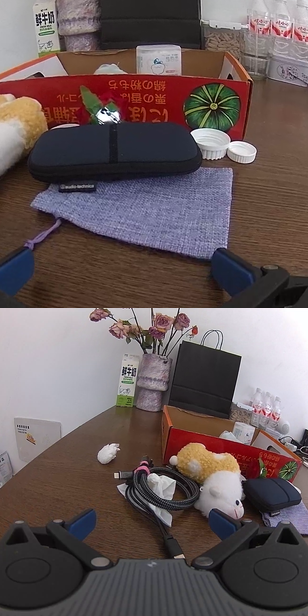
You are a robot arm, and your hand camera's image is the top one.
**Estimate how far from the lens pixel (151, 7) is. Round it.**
0.61 meters.

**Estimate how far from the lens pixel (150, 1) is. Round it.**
0.60 meters.

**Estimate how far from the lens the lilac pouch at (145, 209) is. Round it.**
0.19 meters.

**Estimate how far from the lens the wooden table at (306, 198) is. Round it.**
0.21 meters.

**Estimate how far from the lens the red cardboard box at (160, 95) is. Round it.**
0.28 meters.

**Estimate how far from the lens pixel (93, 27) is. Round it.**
0.67 meters.

